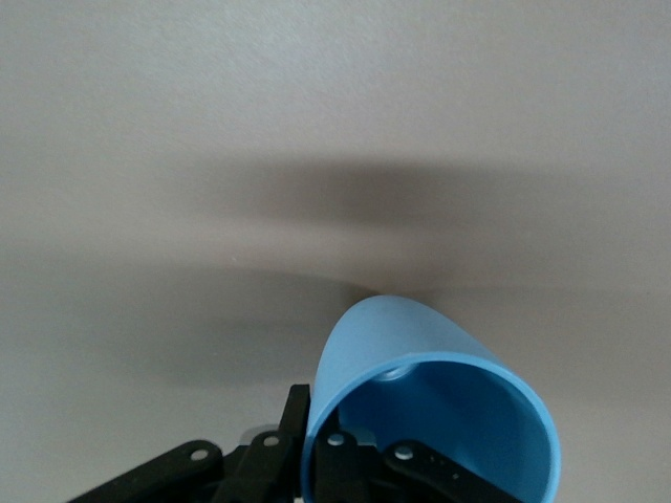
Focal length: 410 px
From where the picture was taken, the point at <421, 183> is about 0.207 metres away.
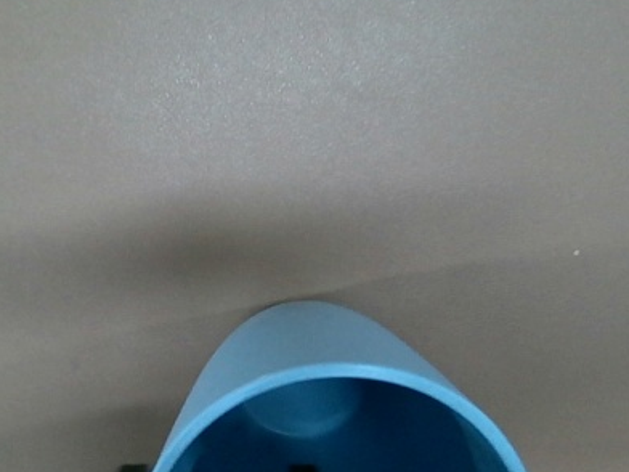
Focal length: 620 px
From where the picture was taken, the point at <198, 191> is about 0.206 metres away.
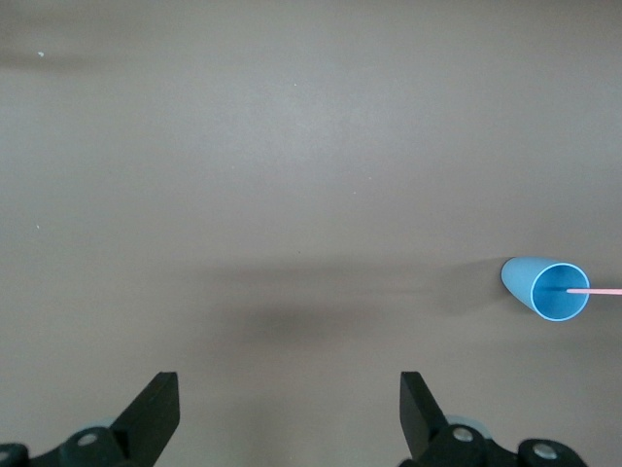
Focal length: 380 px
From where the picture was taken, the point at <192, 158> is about 0.548 metres away.
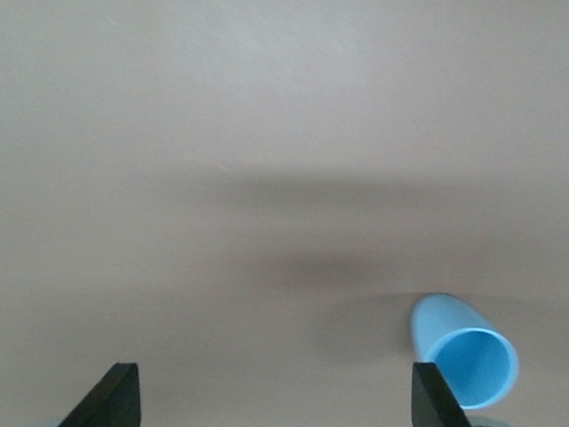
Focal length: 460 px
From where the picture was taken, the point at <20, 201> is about 0.484 metres away.
